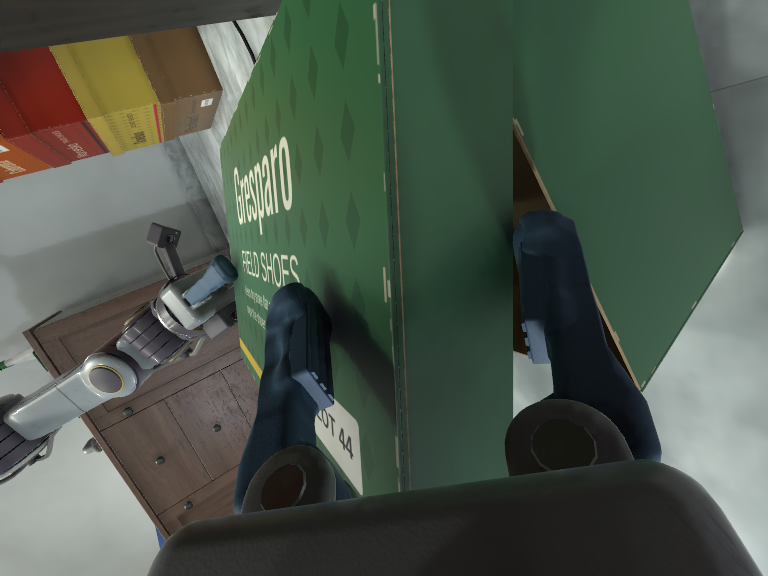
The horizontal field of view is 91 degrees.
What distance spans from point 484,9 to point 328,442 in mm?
152

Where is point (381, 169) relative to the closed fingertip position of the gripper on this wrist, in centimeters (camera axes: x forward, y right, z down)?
(-3.4, -1.0, -2.4)

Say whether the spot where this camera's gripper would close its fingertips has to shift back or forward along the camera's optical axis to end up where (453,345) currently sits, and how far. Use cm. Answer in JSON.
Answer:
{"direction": "back", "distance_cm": 2.0}

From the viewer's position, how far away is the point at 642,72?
138 mm

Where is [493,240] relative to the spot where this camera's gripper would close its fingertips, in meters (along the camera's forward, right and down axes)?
(-0.017, 0.021, -0.010)

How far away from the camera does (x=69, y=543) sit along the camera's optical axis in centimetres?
186.6

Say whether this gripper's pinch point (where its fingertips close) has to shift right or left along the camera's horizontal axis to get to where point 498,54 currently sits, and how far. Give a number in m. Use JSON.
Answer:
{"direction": "right", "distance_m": 0.021}

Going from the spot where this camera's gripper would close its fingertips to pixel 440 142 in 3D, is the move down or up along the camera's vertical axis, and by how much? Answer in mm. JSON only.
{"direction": "up", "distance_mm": 33}

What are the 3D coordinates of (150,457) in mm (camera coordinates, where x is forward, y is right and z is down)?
(1597, -989, 718)

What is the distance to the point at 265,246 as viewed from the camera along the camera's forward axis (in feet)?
0.71

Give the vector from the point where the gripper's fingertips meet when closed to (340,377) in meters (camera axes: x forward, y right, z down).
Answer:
(0.007, -0.025, 0.034)

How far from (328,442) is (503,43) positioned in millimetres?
147

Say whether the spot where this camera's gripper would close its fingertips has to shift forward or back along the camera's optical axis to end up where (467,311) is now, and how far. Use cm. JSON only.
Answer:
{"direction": "back", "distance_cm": 1.9}

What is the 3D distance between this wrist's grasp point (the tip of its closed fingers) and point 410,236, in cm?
3.1

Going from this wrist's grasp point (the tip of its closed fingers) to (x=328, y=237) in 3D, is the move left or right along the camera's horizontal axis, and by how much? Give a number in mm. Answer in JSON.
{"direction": "left", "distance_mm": 28}

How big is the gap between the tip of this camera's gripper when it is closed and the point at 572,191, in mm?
61

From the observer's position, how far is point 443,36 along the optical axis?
0.09m

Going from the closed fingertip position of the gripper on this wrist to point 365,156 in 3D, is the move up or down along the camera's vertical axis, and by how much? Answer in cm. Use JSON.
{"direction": "up", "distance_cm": 3.0}

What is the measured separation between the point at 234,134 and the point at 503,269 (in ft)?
0.78

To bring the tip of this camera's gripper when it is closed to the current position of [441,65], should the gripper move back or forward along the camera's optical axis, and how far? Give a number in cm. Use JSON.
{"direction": "back", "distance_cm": 3.1}
